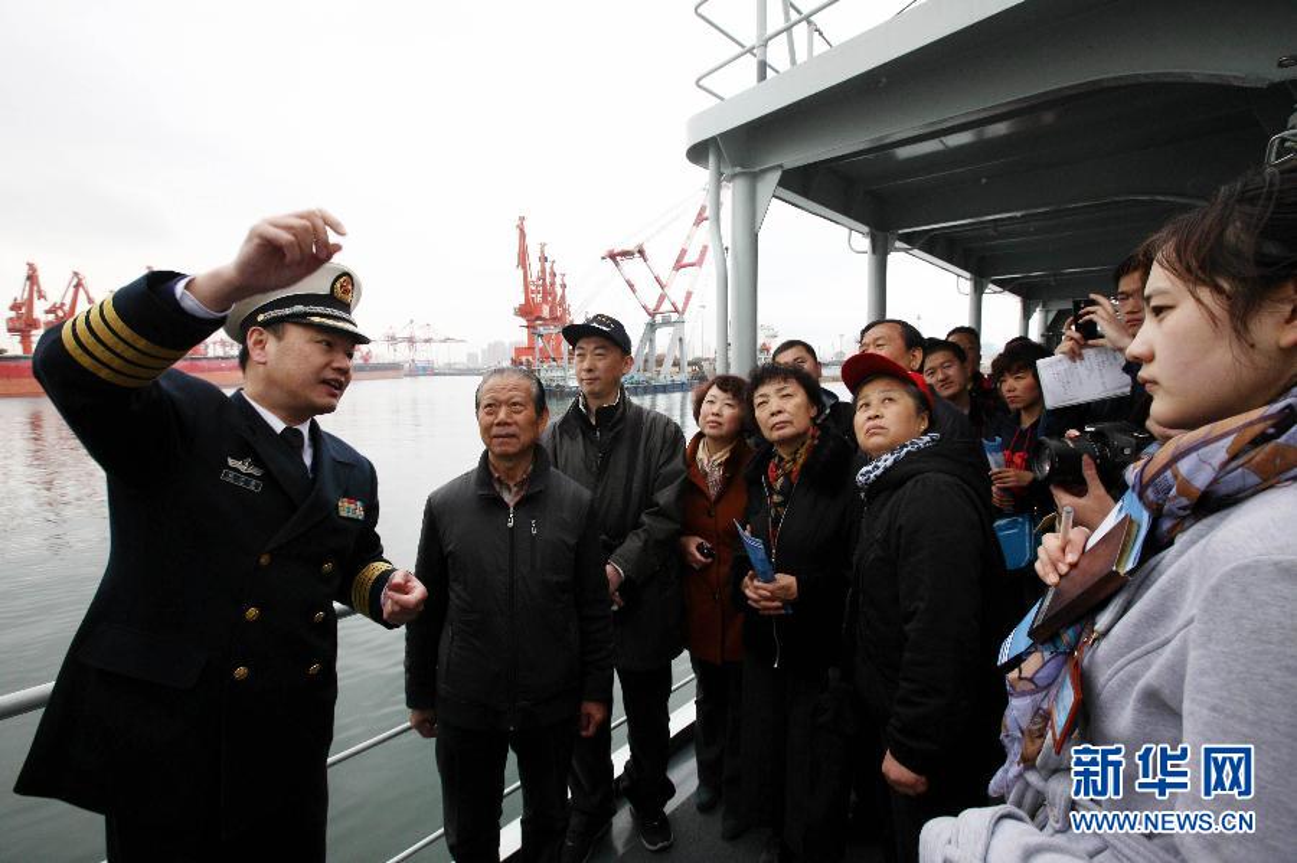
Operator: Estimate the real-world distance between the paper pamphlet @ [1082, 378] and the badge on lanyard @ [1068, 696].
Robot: Estimated: 1.04 m.
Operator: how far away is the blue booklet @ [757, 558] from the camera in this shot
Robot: Around 1.26 m.
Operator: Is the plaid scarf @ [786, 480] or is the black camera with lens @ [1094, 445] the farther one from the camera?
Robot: The farther one is the plaid scarf.
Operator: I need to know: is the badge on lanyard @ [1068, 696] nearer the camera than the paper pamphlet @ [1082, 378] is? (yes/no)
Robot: yes
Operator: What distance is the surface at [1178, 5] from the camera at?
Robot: The depth is 1.61 m.
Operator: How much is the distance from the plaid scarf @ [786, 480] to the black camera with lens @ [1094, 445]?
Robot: Best guess: 0.56 m.
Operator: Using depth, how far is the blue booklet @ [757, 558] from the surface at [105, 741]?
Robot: They're about 0.96 m apart.
